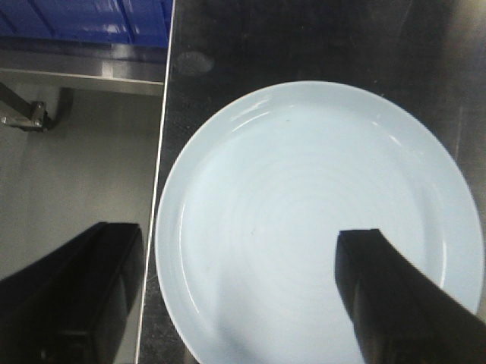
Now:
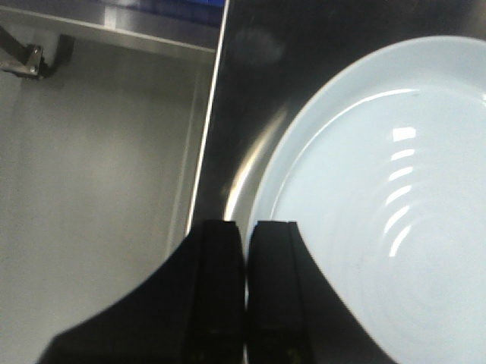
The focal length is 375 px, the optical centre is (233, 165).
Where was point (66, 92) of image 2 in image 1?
[69, 140]
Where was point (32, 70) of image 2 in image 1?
[37, 123]
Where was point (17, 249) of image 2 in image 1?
hidden
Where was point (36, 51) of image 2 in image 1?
[40, 106]
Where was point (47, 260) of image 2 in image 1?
hidden
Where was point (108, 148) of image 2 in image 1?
[111, 187]
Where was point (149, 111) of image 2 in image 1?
[146, 149]
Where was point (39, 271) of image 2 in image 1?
hidden
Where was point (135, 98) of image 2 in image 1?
[132, 140]
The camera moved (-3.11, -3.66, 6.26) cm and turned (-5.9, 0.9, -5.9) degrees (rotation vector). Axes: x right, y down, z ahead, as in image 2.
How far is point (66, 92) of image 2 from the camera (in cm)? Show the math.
Match in image 1: (69, 140)
Lens distortion: small
Corrected for the turn = (69, 140) rotated by (5.9, -0.9, 5.9) degrees = (65, 83)
Parallax in y = 83 - 92 = -9 px, too small to triangulate
Estimated depth ≈ 95.0 cm
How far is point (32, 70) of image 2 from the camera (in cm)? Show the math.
Match in image 1: (37, 123)
Lens distortion: small
Corrected for the turn = (37, 123) rotated by (5.9, -0.9, 5.9) degrees = (33, 62)
Parallax in y = 62 - 70 = -8 px, too small to triangulate
Estimated depth ≈ 84.8 cm
